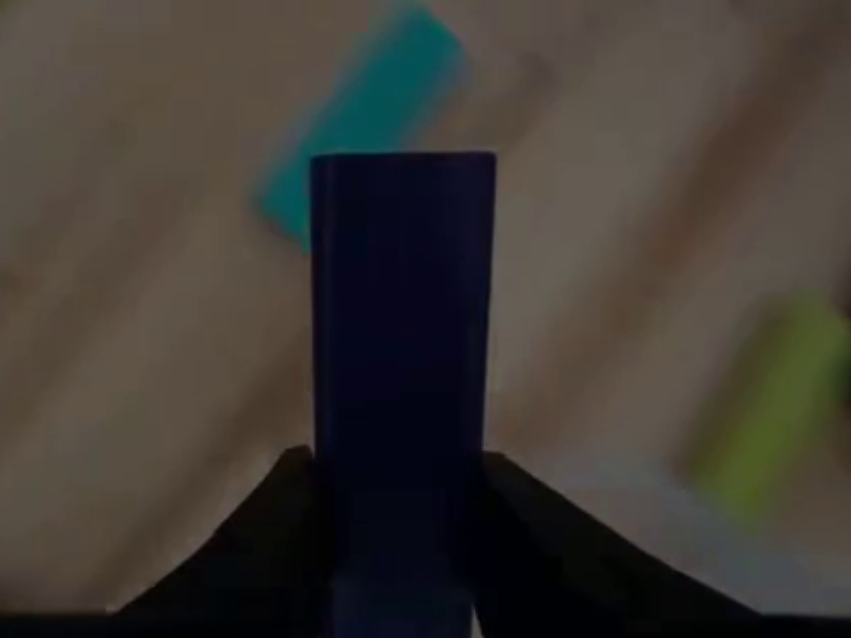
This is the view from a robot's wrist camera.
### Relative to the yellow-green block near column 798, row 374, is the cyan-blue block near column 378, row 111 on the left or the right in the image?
left

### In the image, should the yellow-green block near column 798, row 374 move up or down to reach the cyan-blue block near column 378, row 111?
up

